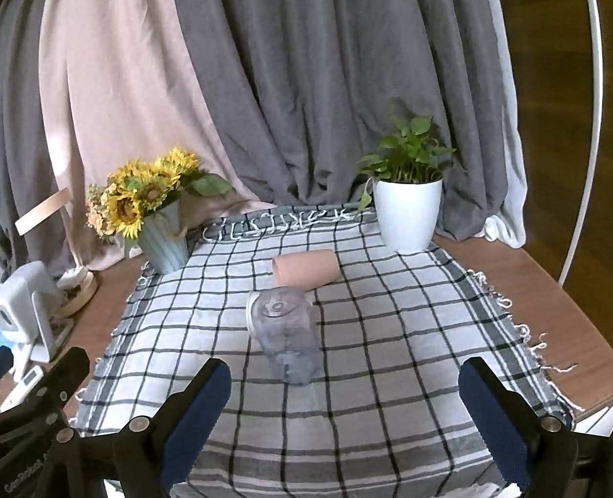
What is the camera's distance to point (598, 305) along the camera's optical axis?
0.323 metres

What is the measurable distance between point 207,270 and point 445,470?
602mm

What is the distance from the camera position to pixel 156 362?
43.3 centimetres

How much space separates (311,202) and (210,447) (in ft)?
2.015

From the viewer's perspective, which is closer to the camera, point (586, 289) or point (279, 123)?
point (586, 289)

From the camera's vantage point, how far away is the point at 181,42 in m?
0.588

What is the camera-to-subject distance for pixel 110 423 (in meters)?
0.326

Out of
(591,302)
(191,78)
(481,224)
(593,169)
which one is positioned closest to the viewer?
(593,169)

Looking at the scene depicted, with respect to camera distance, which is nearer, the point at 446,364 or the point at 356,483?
the point at 356,483

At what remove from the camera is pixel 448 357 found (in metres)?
0.360

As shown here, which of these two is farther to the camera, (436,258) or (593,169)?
(436,258)

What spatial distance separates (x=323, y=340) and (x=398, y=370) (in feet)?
0.396

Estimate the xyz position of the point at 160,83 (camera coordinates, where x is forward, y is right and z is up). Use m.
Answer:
(0.576, -0.355, 0.394)

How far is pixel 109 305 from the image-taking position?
2.021ft

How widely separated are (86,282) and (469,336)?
2.983 feet

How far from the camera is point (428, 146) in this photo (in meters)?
0.575

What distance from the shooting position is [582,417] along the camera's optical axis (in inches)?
8.34

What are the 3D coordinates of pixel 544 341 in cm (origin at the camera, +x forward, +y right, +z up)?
(33.6, 35.9, -13.5)

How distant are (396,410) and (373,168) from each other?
0.421 meters

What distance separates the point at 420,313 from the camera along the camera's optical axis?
0.444m

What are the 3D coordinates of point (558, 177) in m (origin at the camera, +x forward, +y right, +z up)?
(0.409, 0.466, 0.152)

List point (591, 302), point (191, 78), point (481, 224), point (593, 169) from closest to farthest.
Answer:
point (593, 169) → point (591, 302) → point (481, 224) → point (191, 78)

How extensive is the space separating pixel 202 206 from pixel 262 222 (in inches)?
6.63
